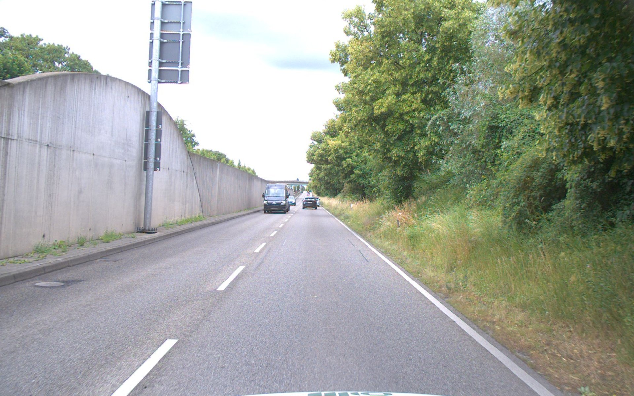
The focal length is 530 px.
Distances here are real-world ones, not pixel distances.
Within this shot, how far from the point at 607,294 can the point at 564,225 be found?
2.60m

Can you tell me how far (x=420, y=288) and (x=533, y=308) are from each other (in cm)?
229

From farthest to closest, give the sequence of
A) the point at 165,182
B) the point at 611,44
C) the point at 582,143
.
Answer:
the point at 165,182
the point at 582,143
the point at 611,44

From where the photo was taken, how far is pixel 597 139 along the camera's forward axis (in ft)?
20.5

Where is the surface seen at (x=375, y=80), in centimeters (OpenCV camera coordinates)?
(215, -441, 2164)

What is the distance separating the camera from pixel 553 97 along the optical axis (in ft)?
21.4

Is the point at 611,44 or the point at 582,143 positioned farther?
the point at 582,143

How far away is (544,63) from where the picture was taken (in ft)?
18.0

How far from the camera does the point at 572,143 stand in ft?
20.4

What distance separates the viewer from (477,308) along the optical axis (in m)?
7.45

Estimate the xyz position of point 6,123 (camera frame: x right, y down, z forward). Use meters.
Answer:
(-6.09, -1.31, 10.29)

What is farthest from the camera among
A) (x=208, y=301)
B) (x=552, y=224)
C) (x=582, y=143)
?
(x=552, y=224)

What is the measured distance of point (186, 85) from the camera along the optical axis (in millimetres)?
18876

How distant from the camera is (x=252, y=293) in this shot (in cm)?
849

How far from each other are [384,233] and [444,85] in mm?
6582

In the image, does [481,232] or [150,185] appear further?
[150,185]

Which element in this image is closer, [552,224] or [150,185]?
[552,224]

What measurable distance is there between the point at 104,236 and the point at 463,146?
11.4 m

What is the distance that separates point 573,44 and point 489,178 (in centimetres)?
1126

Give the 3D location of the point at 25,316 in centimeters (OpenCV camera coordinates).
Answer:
(-372, 146, 670)

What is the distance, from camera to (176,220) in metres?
23.5

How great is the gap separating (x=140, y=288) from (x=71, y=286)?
118cm

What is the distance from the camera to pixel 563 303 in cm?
676
